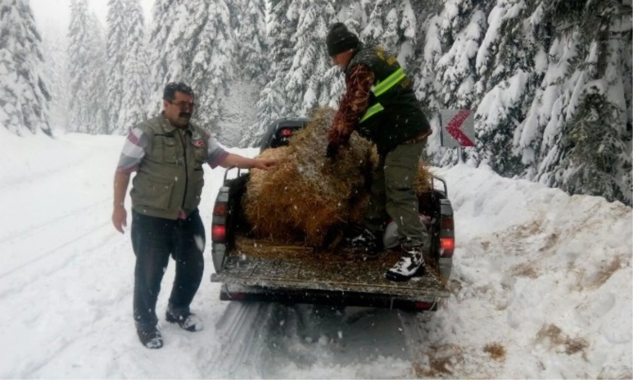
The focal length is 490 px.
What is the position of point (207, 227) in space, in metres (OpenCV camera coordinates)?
(-1.92, 0.66, 8.59)

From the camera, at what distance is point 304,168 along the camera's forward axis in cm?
470

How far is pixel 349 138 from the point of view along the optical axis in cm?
477

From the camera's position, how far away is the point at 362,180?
4.98 m

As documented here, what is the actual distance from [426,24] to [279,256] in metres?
13.9

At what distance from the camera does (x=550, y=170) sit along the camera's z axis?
852cm

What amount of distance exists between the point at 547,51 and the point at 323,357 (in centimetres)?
930

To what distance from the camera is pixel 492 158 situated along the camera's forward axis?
42.1 ft

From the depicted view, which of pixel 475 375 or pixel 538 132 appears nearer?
pixel 475 375

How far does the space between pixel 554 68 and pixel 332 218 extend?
613cm

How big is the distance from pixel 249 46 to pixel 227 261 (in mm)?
32232

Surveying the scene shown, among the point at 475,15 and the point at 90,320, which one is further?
the point at 475,15

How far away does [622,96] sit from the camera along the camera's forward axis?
22.4 feet

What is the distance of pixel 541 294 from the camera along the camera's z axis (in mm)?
4719

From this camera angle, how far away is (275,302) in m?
4.45

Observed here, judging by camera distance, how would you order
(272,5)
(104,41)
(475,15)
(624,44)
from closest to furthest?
(624,44), (475,15), (272,5), (104,41)

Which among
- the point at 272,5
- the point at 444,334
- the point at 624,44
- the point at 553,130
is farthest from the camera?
the point at 272,5

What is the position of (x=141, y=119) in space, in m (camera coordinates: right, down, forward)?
(-15.09, -6.10, 41.84)

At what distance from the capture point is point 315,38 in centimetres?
2302

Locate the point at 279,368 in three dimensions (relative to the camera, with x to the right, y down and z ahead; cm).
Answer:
(-30, 144, 393)

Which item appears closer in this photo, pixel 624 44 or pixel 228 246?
pixel 228 246

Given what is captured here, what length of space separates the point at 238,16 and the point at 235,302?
109 feet

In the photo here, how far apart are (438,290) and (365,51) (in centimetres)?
216
